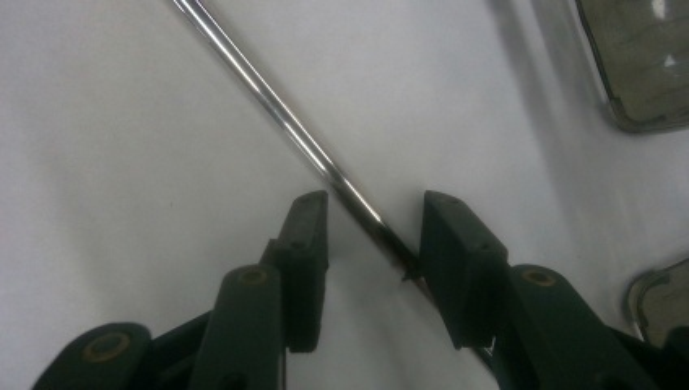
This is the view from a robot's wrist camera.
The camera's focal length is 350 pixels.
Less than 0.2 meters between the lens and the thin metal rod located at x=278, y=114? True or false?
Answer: True.
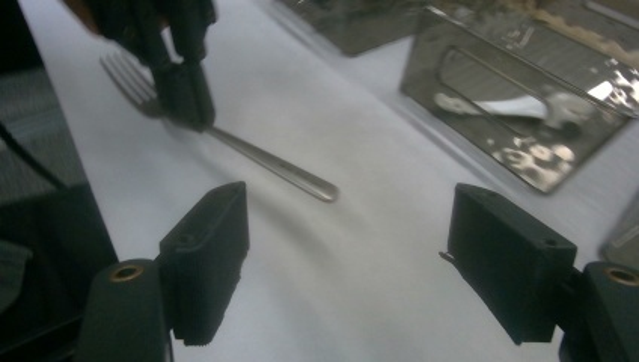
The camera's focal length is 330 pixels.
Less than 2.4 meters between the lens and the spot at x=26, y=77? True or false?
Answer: True.
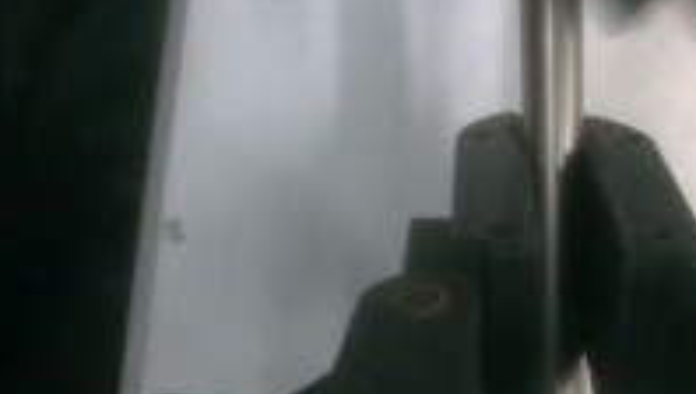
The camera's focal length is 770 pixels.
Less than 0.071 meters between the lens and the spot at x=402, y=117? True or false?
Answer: False.
